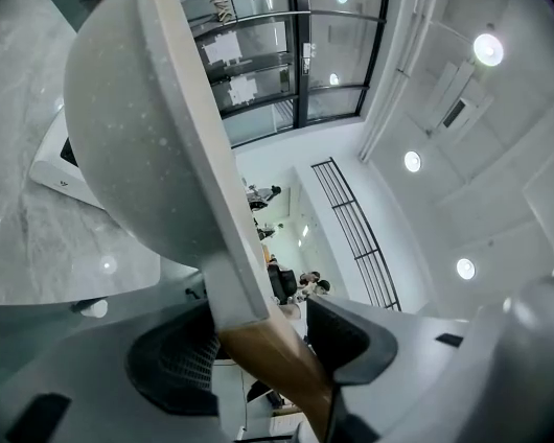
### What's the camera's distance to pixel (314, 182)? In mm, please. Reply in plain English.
Pixel (314, 182) is at a depth of 4182mm.

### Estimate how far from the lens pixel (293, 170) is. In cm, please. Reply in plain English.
The distance between the lens and pixel (293, 170) is 438.9cm.

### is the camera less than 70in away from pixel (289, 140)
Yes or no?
No.

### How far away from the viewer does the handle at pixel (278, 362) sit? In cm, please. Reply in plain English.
The camera is separated from the handle at pixel (278, 362) by 7.1cm.

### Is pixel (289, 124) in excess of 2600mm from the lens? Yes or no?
Yes.

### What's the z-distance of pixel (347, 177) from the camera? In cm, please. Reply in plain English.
The range from the camera to pixel (347, 177) is 409.7cm.

